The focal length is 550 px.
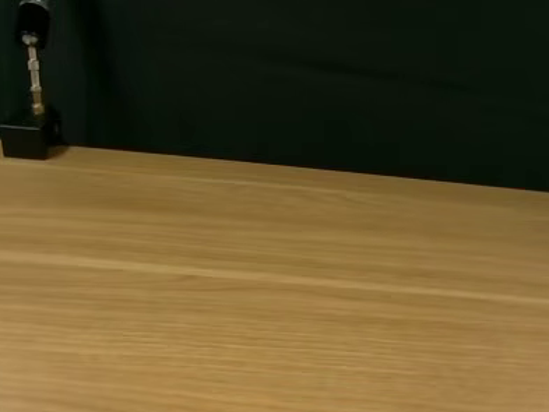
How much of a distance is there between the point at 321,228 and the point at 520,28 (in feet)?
1.141

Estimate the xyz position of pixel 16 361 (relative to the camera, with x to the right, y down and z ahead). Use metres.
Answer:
(-0.153, 0.091, 0.305)

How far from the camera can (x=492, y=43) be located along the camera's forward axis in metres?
0.647

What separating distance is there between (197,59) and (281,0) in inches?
4.69

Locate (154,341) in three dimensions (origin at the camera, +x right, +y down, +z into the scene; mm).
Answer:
(-76, 86, 335)

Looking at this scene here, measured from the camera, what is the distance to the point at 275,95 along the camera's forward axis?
684mm

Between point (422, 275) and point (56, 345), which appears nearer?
point (56, 345)

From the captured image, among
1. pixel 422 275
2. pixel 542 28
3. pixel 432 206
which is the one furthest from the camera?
pixel 542 28

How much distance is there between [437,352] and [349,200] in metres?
0.229

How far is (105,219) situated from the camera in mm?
467

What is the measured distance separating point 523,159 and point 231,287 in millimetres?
469

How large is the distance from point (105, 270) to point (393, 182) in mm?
347

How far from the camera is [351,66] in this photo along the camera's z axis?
66.5 cm

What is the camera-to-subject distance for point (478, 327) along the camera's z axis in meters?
0.390

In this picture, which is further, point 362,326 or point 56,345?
point 362,326

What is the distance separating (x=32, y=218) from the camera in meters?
0.455

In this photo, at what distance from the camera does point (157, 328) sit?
1.138 ft

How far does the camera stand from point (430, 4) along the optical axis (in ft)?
2.081

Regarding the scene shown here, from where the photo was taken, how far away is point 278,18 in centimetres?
64.9

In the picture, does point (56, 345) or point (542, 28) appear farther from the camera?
point (542, 28)

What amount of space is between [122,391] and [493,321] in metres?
0.269

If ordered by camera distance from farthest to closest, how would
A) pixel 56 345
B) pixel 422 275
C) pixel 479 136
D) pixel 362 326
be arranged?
pixel 479 136 → pixel 422 275 → pixel 362 326 → pixel 56 345

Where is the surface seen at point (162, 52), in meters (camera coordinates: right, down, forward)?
(-0.136, -0.185, 0.670)
